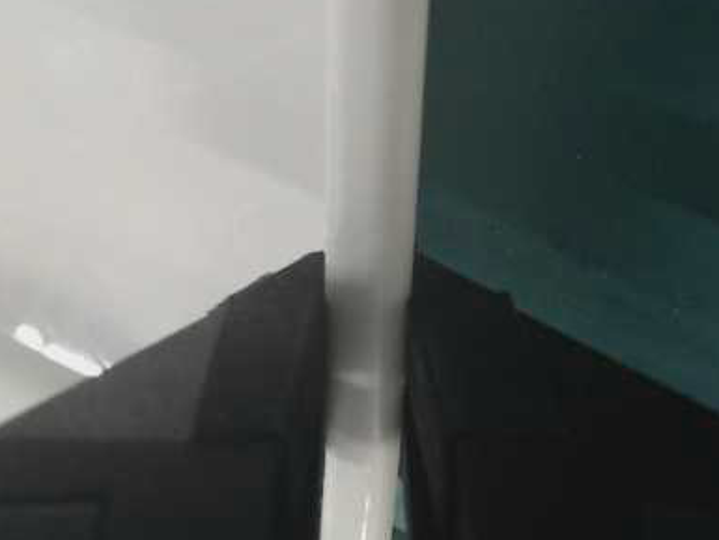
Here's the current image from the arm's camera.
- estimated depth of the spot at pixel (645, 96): 154 mm
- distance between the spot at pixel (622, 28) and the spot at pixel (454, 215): 38 mm
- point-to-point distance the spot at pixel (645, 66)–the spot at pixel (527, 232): 31 mm
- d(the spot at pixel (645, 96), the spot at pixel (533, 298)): 36 mm
